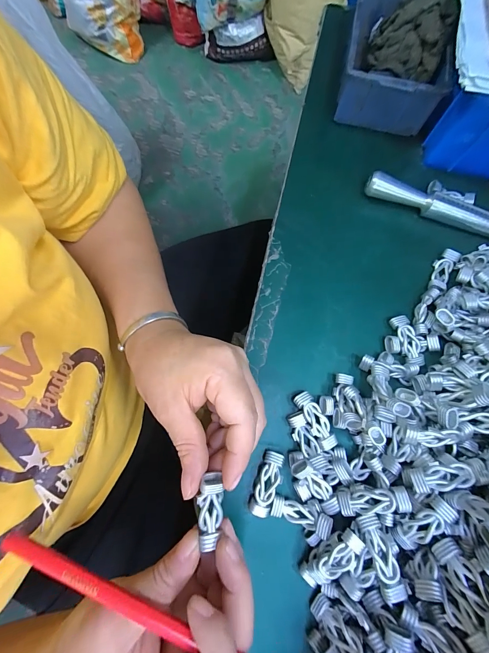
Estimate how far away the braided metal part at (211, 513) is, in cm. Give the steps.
Edge pixels: (210, 472), (207, 553)
Physical size ≈ 5.0 cm
Apparent size = √((210 - 207)² + (553 - 472)²) = 81 px
Focal length ≈ 290 px
Distance from the camera = focal length · physical size / apparent size = 290 · 5.0 / 81 = 17.9 cm
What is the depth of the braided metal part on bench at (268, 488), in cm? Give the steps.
Edge pixels: (278, 452), (256, 517)
Physical size ≈ 5.2 cm
Apparent size = √((278 - 256)² + (517 - 452)²) = 69 px
Distance from the camera = focal length · physical size / apparent size = 290 · 5.2 / 69 = 21.9 cm
